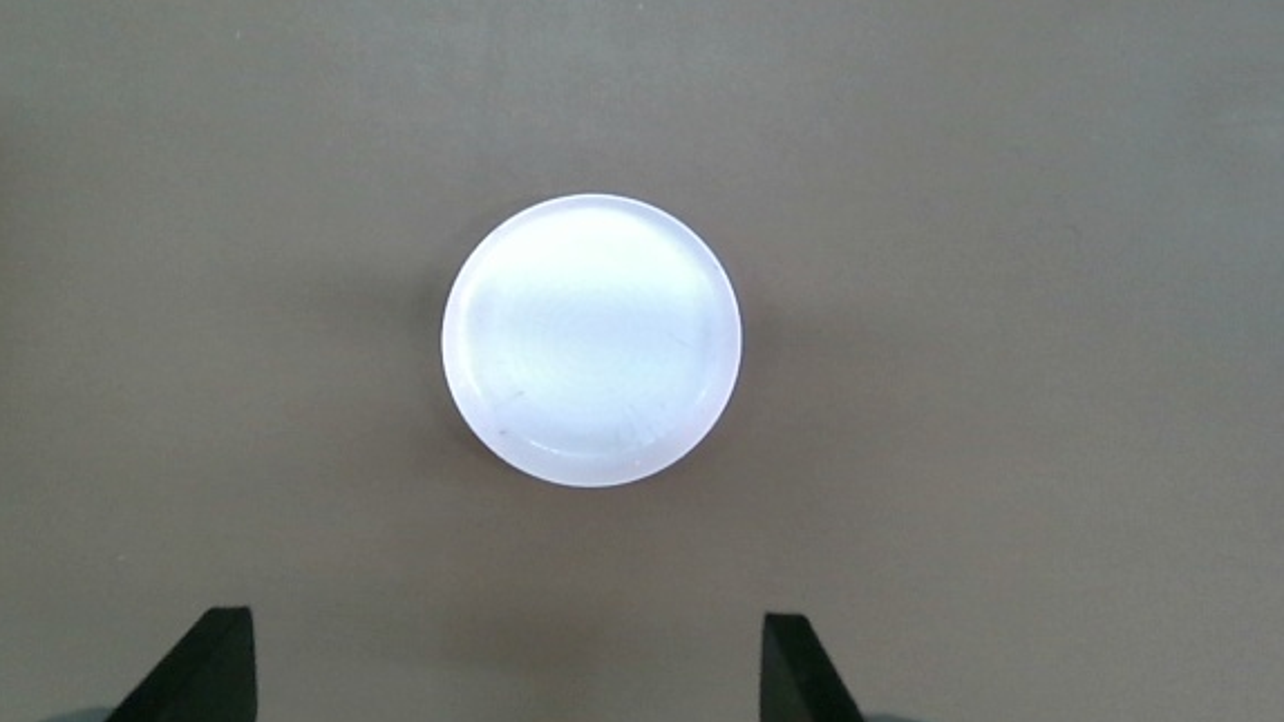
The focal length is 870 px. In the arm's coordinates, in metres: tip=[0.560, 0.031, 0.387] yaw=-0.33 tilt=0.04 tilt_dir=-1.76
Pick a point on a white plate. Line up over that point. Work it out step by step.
White plate: pixel (591, 316)
Going straight down, the gripper lands at: (546, 318)
Gap right in the picture ~ 0.028 m
Gap up in the picture ~ 0.001 m
Picture right, in the arm's axes = (cos(yaw), sin(yaw)) = (cos(-0.33), sin(-0.33)) = (0.946, -0.324)
Picture up, in the arm's axes = (-sin(yaw), cos(yaw)) = (0.324, 0.946)
Move = gap right * picture right + gap up * picture up = 0.028 * (0.946, -0.324) + 0.001 * (0.324, 0.946) = (0.027, -0.008) m
New position = tip + move = (0.560, 0.031) + (0.027, -0.008) = (0.587, 0.023) m
Length of the move = sqrt(0.027**2 + (-0.008)**2) = 0.028 m
Lined up before the move (within 0.02 m)? 0.028 >= 0.02, so no
